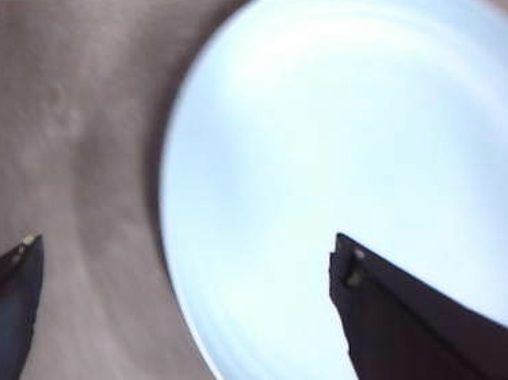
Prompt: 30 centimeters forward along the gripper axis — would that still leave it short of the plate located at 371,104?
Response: No.

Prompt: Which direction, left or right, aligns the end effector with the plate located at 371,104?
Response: Right, that's it.

